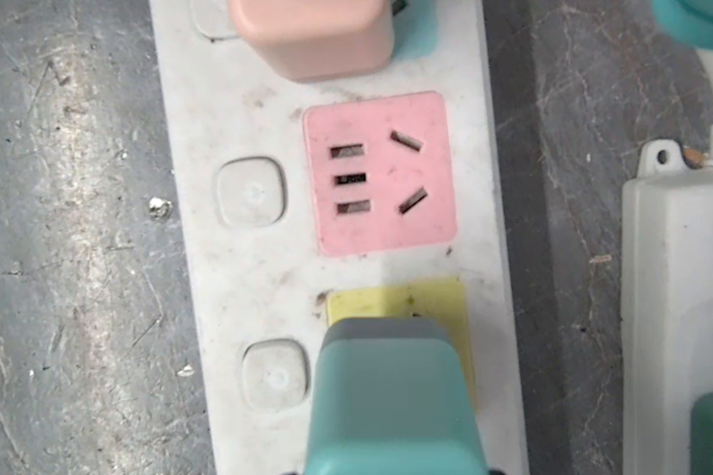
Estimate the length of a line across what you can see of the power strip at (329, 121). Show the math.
Actual size ≈ 7.7 cm
Opposite edges: (171, 141), (491, 101)
Apparent size = √((491 - 171)² + (141 - 101)²) = 322 px
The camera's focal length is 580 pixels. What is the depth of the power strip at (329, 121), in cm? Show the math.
Distance from the camera = focal length · actual size / apparent size = 580 · 7.7 / 322 = 13.9 cm
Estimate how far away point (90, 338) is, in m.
0.171
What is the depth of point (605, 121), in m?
0.170
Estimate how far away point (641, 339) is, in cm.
15.7
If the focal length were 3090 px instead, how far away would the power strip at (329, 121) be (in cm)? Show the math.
Distance from the camera = focal length · actual size / apparent size = 3090 · 7.7 / 322 = 73.9 cm
